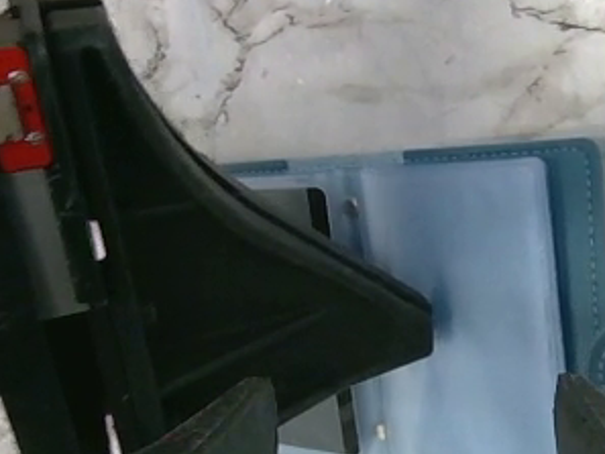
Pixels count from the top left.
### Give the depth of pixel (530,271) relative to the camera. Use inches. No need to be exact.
8

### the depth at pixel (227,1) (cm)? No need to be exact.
26

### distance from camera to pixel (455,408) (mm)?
222

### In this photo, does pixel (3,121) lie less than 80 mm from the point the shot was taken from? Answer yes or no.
no

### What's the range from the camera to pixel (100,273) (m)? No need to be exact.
0.16

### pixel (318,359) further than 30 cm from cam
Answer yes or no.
no

